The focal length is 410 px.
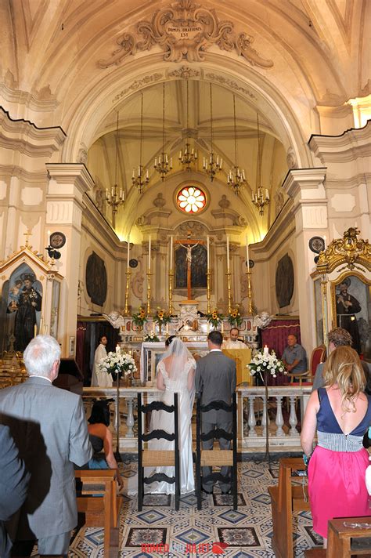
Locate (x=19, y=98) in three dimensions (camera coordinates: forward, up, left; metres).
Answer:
(9.54, 4.15, 3.83)

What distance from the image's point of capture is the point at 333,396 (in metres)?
2.58

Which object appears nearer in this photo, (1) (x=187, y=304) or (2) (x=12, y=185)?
(2) (x=12, y=185)

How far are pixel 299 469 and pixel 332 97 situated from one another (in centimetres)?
943

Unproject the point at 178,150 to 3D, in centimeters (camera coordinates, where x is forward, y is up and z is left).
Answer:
(1798, 555, 29)

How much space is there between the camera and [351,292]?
26.9 feet

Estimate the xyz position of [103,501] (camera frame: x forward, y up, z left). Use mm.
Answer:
(3066, -1647, 605)

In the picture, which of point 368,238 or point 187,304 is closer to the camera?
point 368,238

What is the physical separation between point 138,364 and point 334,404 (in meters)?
9.34

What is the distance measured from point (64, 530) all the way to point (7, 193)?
26.9 feet

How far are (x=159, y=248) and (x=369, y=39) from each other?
36.3 feet

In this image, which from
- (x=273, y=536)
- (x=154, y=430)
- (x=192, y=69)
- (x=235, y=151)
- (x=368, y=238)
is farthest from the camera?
(x=235, y=151)

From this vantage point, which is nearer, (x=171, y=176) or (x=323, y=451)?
(x=323, y=451)

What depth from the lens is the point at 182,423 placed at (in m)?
4.93

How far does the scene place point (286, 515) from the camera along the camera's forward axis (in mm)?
3049

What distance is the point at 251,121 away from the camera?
1458 cm

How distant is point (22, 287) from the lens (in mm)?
8273

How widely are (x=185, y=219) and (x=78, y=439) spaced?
16812 mm

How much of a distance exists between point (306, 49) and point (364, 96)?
6.54ft

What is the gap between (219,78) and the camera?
11.1 meters

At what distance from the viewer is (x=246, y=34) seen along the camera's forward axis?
1058cm

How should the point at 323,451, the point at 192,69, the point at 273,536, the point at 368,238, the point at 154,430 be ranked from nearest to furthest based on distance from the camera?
1. the point at 323,451
2. the point at 273,536
3. the point at 154,430
4. the point at 368,238
5. the point at 192,69

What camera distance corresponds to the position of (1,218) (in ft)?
29.3
